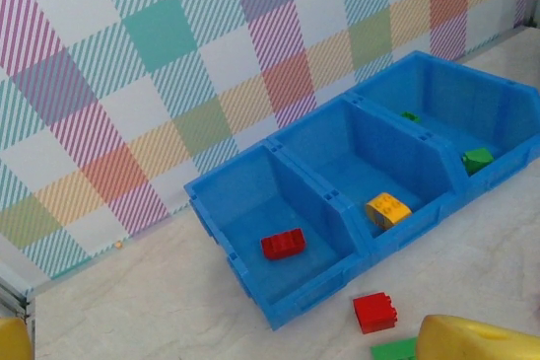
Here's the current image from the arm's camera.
Question: When you look at this picture and think about how far things are from the camera, which would you say is nearer, the long green brick at pixel (396, 355) or the yellow brick at pixel (385, 210)? Reply in plain English.
Answer: The long green brick sits closer.

Question: Looking at the picture, what's the actual width of the yellow brick at pixel (385, 210) (inches)? Reply in plain English.
Answer: 1.9 inches wide.

Question: What depth does the camera see the blue bin at pixel (308, 178) at (inches)? Reply in plain English.
Answer: I'd estimate 20.7 inches.

Question: how far the blue bin at pixel (308, 178) from the long green brick at pixel (396, 355)
Use inches. Reply in plain English.
Answer: Roughly 9.3 inches.

